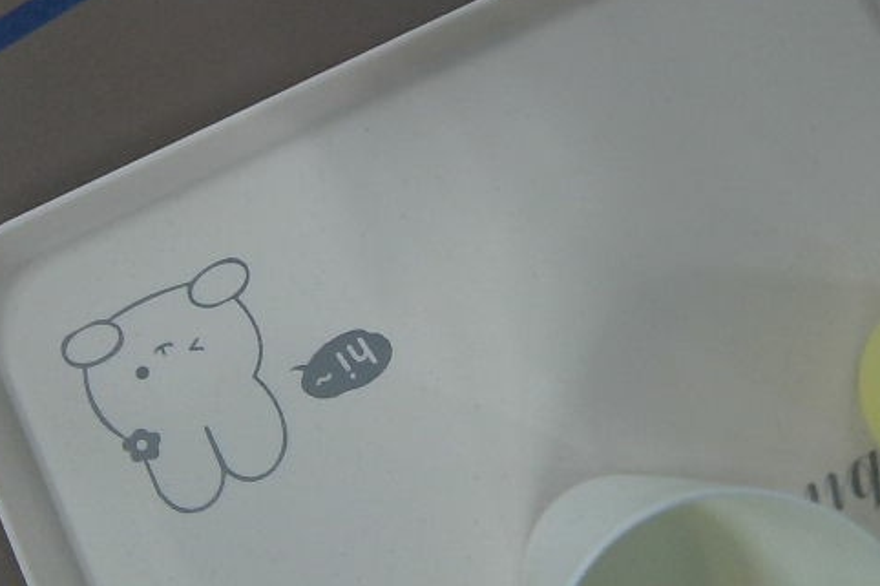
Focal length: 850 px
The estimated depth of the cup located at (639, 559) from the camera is 0.238 metres.
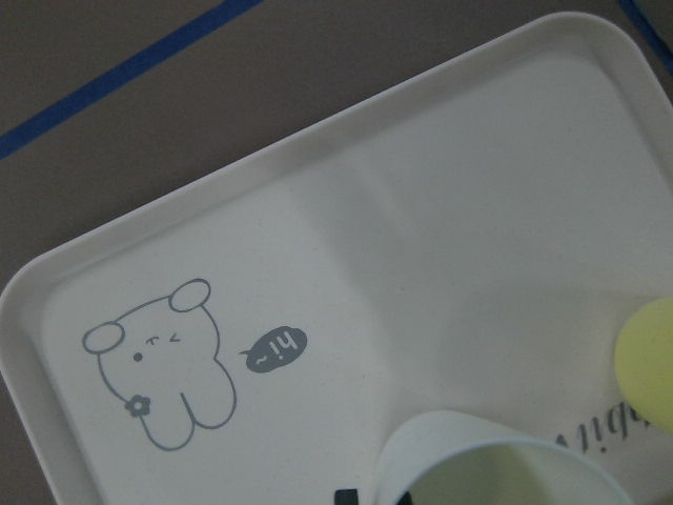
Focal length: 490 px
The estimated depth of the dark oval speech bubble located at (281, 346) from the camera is 0.214 metres.
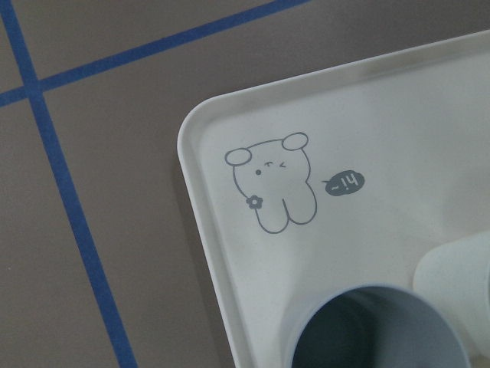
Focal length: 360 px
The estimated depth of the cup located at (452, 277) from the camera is 0.198 metres.
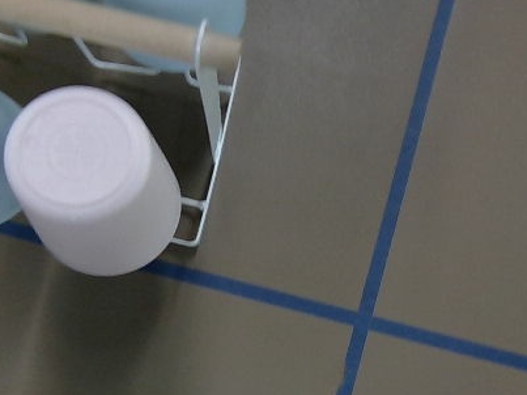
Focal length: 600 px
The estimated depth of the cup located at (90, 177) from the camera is 0.231 metres.
